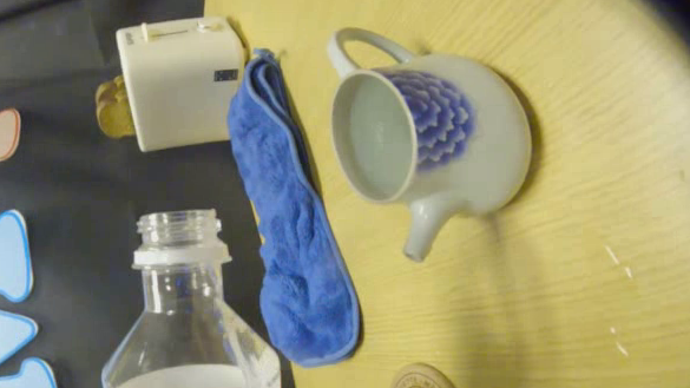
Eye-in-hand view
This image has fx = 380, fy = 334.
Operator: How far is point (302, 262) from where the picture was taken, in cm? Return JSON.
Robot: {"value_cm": 41.8}
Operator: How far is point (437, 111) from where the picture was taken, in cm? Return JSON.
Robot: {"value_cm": 13.6}
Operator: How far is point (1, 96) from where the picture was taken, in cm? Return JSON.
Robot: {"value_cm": 52.9}
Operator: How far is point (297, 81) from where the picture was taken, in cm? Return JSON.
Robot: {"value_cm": 39.2}
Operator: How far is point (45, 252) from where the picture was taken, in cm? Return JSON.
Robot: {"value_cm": 44.5}
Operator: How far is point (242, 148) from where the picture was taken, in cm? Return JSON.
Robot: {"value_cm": 46.4}
